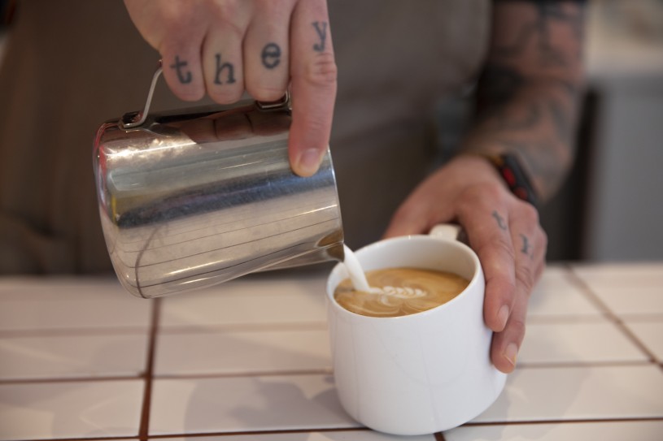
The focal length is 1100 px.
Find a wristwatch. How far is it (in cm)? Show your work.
Position in the image: (514, 176)
Edge pixels: (496, 154), (538, 207)
Size in pixels = sqrt((538 - 496)^2 + (207 - 154)^2) = 68 px
Real size: about 4.1 cm
Distance = focal length * real size / size in pixels = 1100 * 4.1 / 68 = 66.3 cm
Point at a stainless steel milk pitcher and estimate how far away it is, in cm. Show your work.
Position in the image: (208, 198)
Edge pixels: (98, 191), (338, 205)
Size in pixels = sqrt((338 - 98)^2 + (205 - 191)^2) = 240 px
Real size: about 11.2 cm
Distance = focal length * real size / size in pixels = 1100 * 11.2 / 240 = 51.3 cm
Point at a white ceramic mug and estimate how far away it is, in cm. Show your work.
Position in the image: (415, 345)
Edge pixels: (407, 433), (436, 228)
Size in pixels = sqrt((436 - 407)^2 + (433 - 228)^2) = 207 px
Real size: about 9.8 cm
Distance = focal length * real size / size in pixels = 1100 * 9.8 / 207 = 52.1 cm
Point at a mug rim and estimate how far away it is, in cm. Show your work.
Position in the image: (405, 239)
Edge pixels: (325, 292), (478, 258)
Size in pixels = sqrt((478 - 325)^2 + (292 - 258)^2) = 157 px
Real size: about 8.0 cm
Distance = focal length * real size / size in pixels = 1100 * 8.0 / 157 = 56.1 cm
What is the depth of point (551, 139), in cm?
79.9
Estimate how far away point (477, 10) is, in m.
0.778
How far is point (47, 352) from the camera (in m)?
0.617
